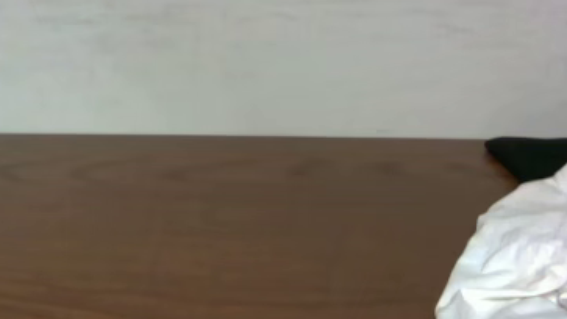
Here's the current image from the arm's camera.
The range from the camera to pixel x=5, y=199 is 48.1 centimetres.
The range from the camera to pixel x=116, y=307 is 34.8 centimetres.
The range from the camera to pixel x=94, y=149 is 59.3 centimetres.
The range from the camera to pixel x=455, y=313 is 34.6 centimetres.
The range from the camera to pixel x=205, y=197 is 49.2 centimetres.
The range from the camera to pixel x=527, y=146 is 58.5 centimetres.
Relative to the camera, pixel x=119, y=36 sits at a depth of 57.9 centimetres.
